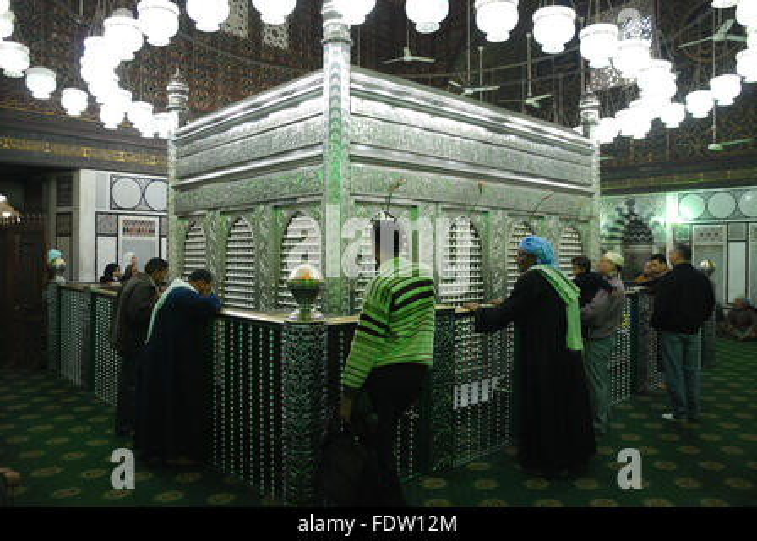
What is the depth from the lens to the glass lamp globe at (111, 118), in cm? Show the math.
Opposite edges: (111, 104), (111, 130)
Physical span across the line of sight ≈ 28.0 cm
Span in pixels = 130 - 104 = 26 px
Focal length ≈ 540 px
Distance = focal length * physical span / span in pixels = 540 * 28.0 / 26 = 581.5 cm
